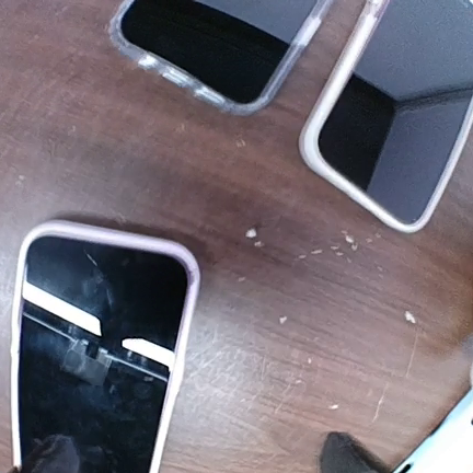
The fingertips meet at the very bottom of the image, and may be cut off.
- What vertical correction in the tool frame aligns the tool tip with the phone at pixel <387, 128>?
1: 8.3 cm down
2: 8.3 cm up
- 2
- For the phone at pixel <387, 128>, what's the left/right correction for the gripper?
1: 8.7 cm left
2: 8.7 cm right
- 2
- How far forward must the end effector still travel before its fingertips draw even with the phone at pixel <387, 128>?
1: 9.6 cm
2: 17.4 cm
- 1
